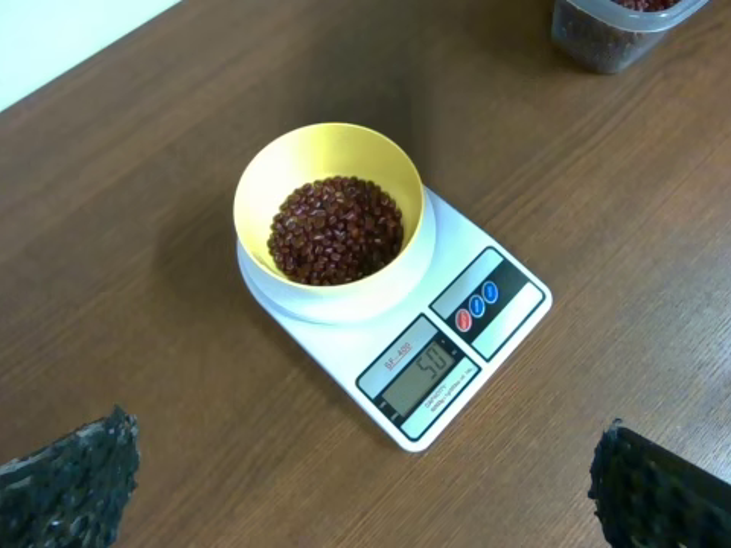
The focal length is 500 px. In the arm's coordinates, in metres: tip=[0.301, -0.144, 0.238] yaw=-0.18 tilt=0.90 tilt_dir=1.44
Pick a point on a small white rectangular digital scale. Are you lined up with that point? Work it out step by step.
Small white rectangular digital scale: pixel (410, 360)
Spot straight below the gripper: (392, 490)
Offset right in the picture ≈ 0.014 m
Offset up in the picture ≈ 0.081 m
Picture right, in the arm's axes = (cos(yaw), sin(yaw)) = (cos(-0.18), sin(-0.18)) = (0.984, -0.179)
Picture up, in the arm's axes = (-sin(yaw), cos(yaw)) = (0.179, 0.984)
Move = offset right × picture right + offset up × picture up = 0.014 × (0.984, -0.179) + 0.081 × (0.179, 0.984) = (0.028, 0.077) m
Target = tip + move = (0.301, -0.144) + (0.028, 0.077) = (0.329, -0.067) m
Length of the move = √(0.028² + 0.077²) = 0.082 m
Lined up (within 0.02 m)? 0.082 ≥ 0.02, so no
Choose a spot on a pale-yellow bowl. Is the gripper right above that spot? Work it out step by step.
Pale-yellow bowl: pixel (322, 151)
Spot straight below the gripper: (392, 490)
Offset right in the picture ≈ -0.045 m
Offset up in the picture ≈ 0.216 m
Picture right, in the arm's axes = (cos(yaw), sin(yaw)) = (cos(-0.18), sin(-0.18)) = (0.984, -0.179)
Picture up, in the arm's axes = (-sin(yaw), cos(yaw)) = (0.179, 0.984)
Move = offset right × picture right + offset up × picture up = -0.045 × (0.984, -0.179) + 0.216 × (0.179, 0.984) = (-0.006, 0.221) m
Target = tip + move = (0.301, -0.144) + (-0.006, 0.221) = (0.295, 0.077) m
Length of the move = √((-0.006)² + 0.221²) = 0.221 m
Lined up (within 0.02 m)? 0.221 ≥ 0.02, so no
